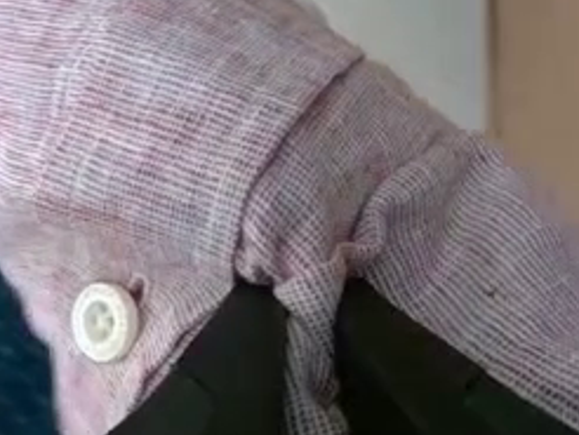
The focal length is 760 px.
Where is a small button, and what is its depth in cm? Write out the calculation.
Pixel: (102, 318)
Endpoints: (105, 283), (105, 363)
Size in pixels = 363 - 283 = 80 px
Real size ≈ 1.1 cm
Distance = focal length · real size / size in pixels = 760 · 1.1 / 80 = 10.5 cm
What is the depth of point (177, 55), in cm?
10.3
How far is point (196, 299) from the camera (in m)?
0.097
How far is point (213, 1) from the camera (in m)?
0.110
